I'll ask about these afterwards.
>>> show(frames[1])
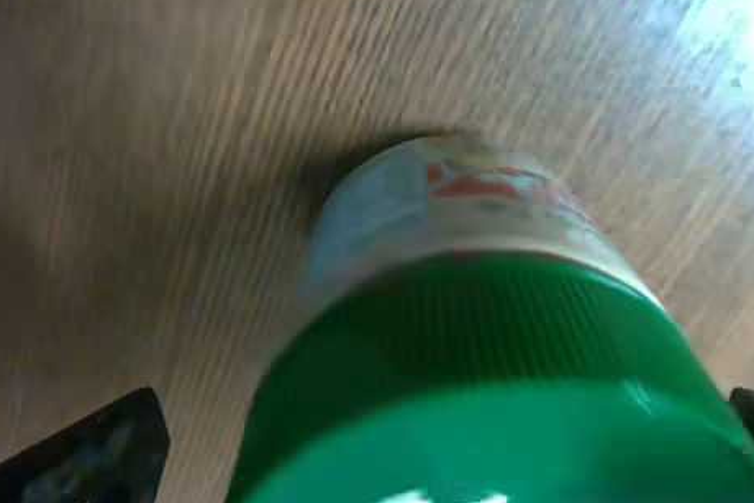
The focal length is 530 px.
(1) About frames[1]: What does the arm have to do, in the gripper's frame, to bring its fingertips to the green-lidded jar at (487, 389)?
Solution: 4mm right; 38mm up; 35mm back.
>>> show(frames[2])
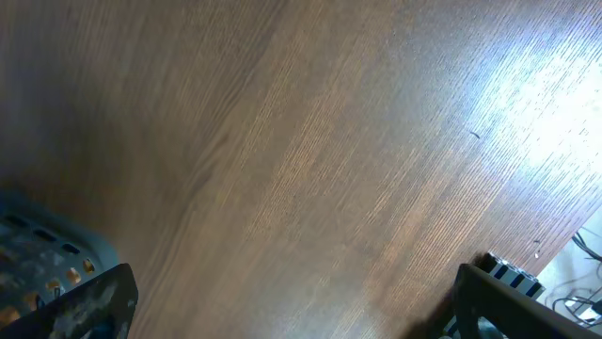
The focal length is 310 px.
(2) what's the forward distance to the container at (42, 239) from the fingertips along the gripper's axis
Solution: Around 203mm.
